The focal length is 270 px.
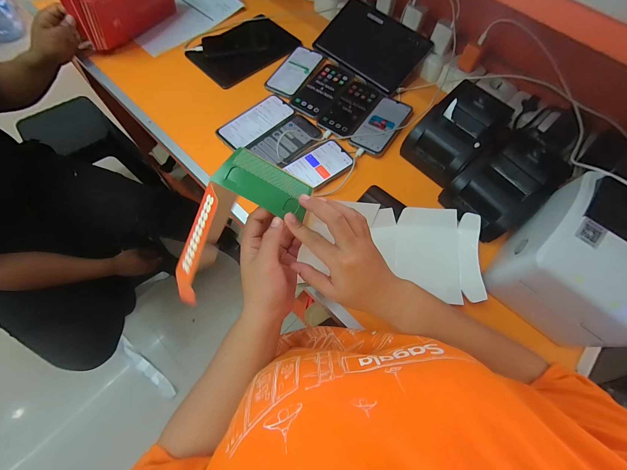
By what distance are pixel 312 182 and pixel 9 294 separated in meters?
0.823

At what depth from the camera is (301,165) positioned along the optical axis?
0.556 metres

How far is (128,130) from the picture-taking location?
1164 millimetres

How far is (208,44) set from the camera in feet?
2.250

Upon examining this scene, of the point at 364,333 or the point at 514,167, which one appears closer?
the point at 364,333

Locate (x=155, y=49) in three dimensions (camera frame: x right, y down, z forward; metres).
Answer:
(-0.396, -0.465, 0.693)

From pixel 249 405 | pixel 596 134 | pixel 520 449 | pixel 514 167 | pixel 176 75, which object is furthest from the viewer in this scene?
pixel 176 75

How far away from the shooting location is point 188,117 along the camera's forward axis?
601 mm

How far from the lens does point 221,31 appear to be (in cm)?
71.1

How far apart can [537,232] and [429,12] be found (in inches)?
21.38

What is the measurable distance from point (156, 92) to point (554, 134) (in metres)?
0.847

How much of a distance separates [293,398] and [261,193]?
0.627 ft

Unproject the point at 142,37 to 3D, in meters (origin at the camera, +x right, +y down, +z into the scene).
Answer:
(-0.441, -0.509, 0.714)

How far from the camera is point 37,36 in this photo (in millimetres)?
599

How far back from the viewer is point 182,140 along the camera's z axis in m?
0.579

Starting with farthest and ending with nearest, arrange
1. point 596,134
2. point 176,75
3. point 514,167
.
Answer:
1. point 176,75
2. point 596,134
3. point 514,167

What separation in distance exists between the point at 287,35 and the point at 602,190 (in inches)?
29.38

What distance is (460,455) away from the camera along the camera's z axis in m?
0.165

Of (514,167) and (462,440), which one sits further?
(514,167)

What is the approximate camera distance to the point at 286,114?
61.1 cm

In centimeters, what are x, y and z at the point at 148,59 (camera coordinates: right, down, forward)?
(-40.1, -42.7, 67.3)

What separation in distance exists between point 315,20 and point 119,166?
994 mm
